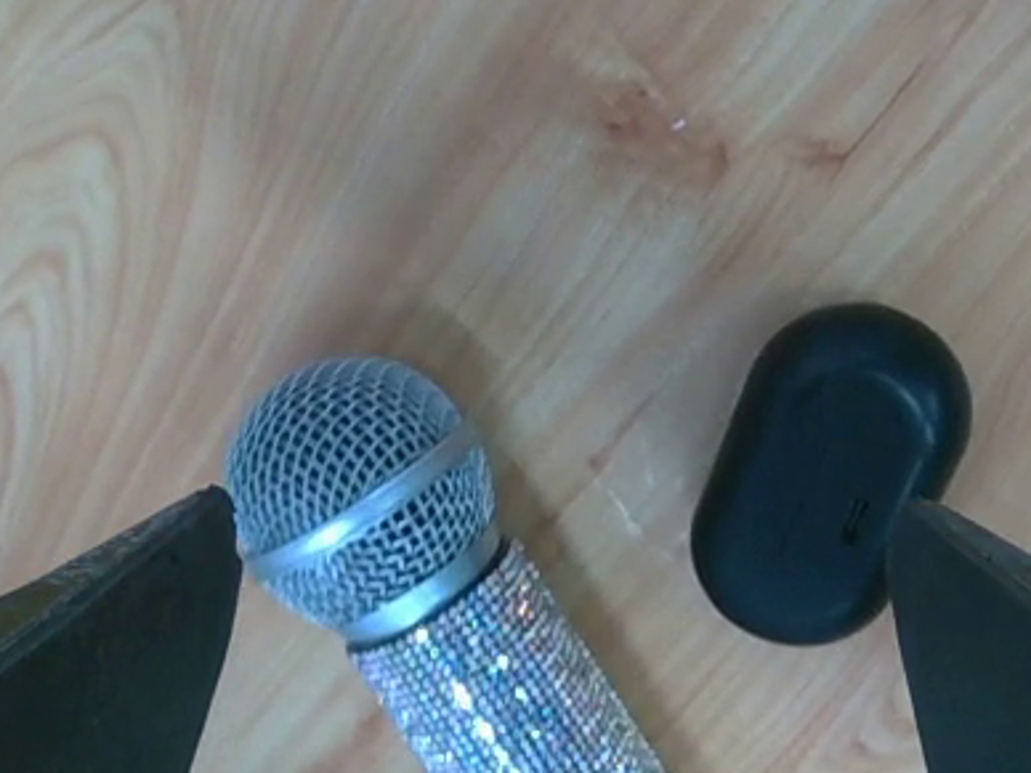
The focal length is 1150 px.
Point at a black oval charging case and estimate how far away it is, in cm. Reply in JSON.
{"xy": [846, 439], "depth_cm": 19.6}
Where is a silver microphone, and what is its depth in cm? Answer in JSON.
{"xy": [375, 548], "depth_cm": 20.3}
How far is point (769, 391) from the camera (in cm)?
20.1
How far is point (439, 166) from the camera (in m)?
0.23
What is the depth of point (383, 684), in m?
0.22
